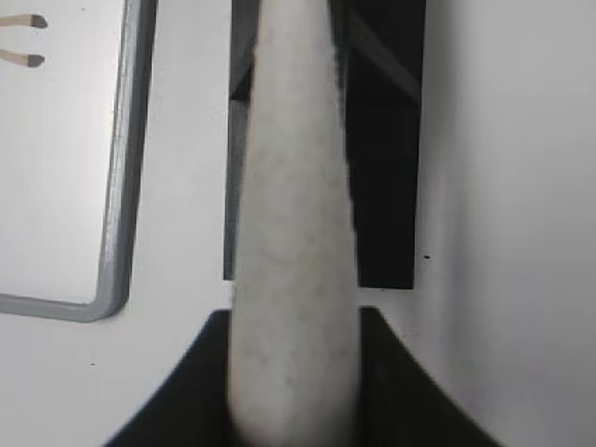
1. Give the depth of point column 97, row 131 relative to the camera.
About 11.2 inches
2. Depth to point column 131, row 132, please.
About 11.2 inches
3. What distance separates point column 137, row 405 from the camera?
About 11.7 inches
